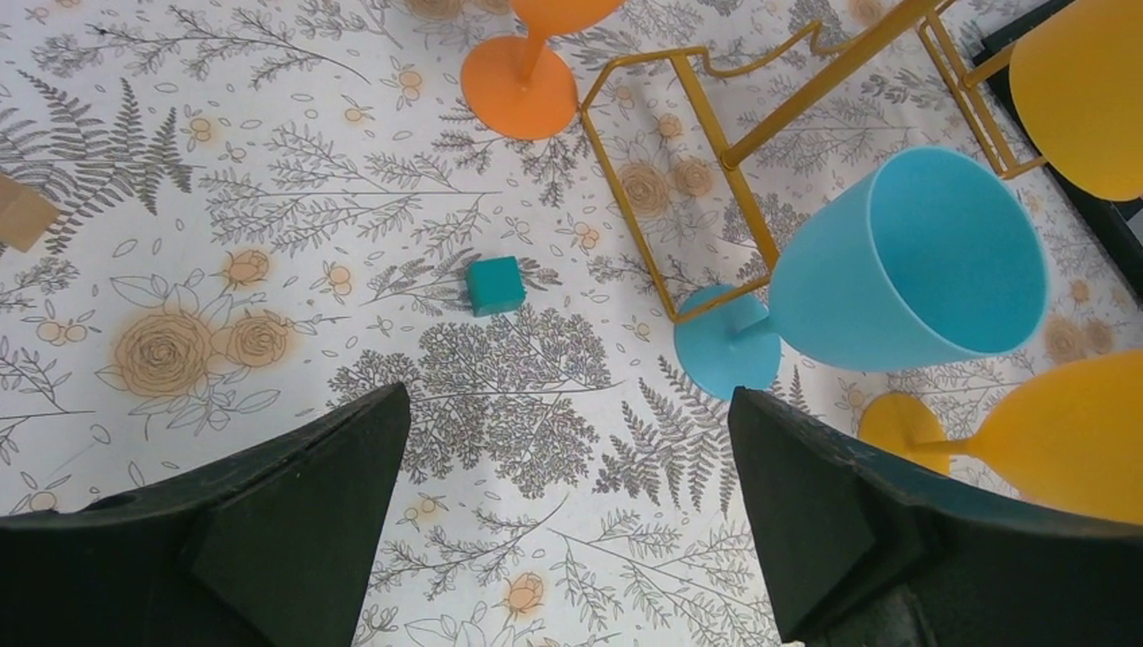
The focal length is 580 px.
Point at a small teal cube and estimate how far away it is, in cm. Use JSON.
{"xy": [493, 283], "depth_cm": 30.7}
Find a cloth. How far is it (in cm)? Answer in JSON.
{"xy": [566, 406], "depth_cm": 32.8}
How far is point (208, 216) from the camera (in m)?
0.298
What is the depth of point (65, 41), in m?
0.299
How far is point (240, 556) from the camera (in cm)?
7.8
